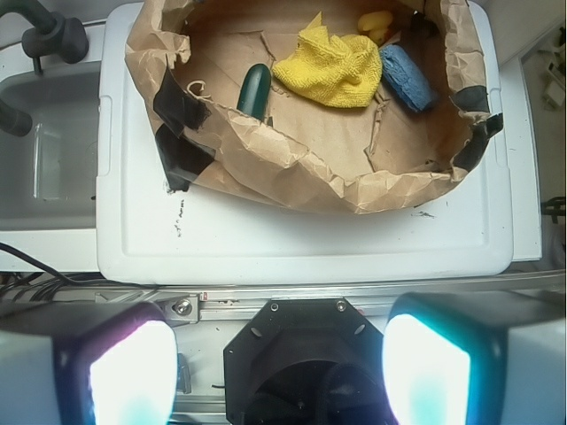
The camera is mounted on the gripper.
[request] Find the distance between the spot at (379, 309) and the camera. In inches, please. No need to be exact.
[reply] 11 inches
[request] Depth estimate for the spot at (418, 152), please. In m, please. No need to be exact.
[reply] 0.27 meters
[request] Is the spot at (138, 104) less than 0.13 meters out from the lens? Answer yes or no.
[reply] no
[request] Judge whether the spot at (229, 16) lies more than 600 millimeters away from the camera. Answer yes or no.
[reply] no
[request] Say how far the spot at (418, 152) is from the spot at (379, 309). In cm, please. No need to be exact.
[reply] 15 centimeters
